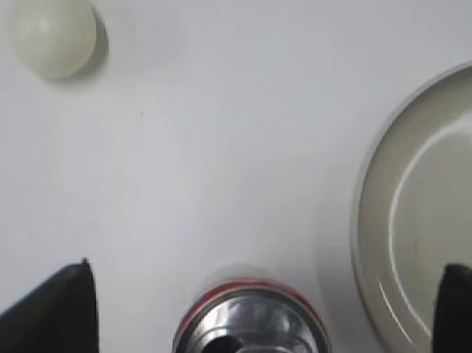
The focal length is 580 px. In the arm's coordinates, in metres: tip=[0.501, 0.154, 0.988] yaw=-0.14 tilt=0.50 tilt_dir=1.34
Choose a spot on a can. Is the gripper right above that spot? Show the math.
Can: at (250, 351)
Spot straight below the gripper: (249, 274)
Gap right in the image ≈ 0.001 m
Gap up in the image ≈ -0.025 m
Image right, in the arm's axes = (cos(yaw), sin(yaw)) = (cos(-0.14), sin(-0.14)) = (0.990, -0.140)
Image up, in the arm's axes = (-sin(yaw), cos(yaw)) = (0.140, 0.990)
Move = gap right · image right + gap up · image up = 0.001 · (0.990, -0.140) + (-0.025) · (0.140, 0.990) = (-0.003, -0.025) m
Goal = tip + move = (0.501, 0.154) + (-0.003, -0.025) = (0.498, 0.129) m
Distance to move = √((-0.003)² + (-0.025)²) = 0.025 m
Lined up (within 0.02 m)? 0.025 ≥ 0.02, so no
